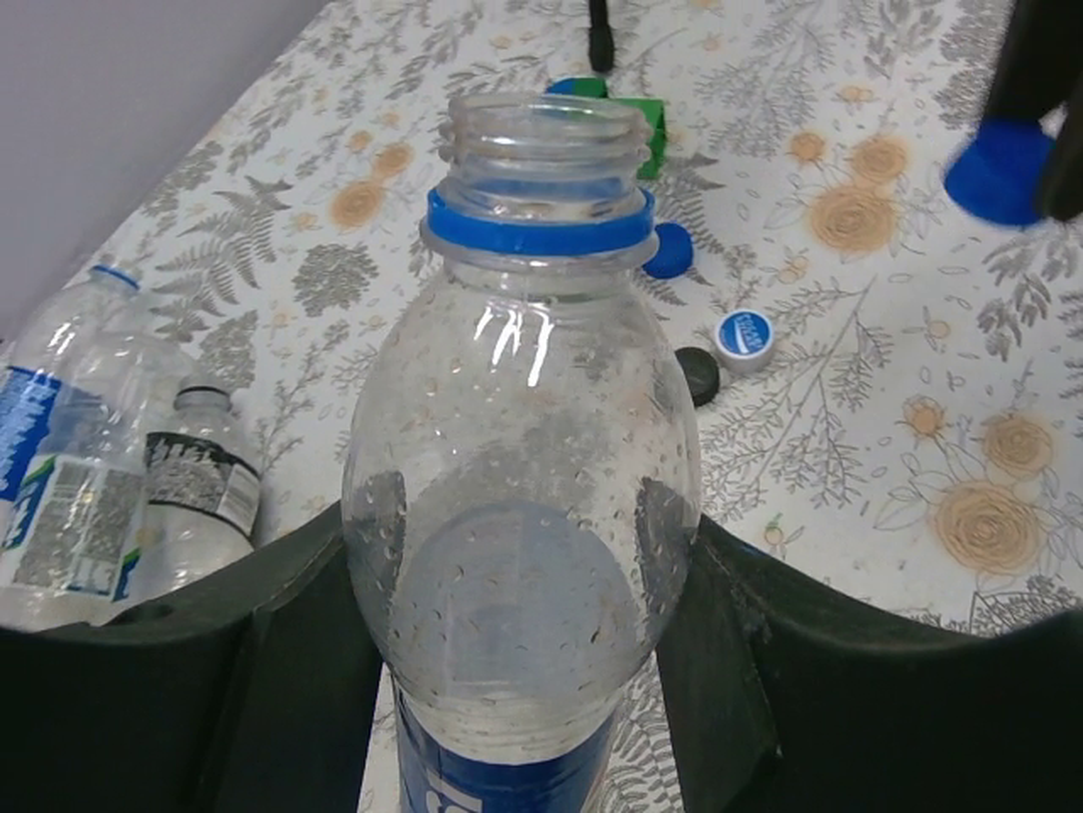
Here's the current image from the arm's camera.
Estimate where the bottle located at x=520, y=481 is relative to the camera in 3D, returning x, y, z in centimeters with axes x right, y down, z forward.

[-0.1, 0.9, 8.7]

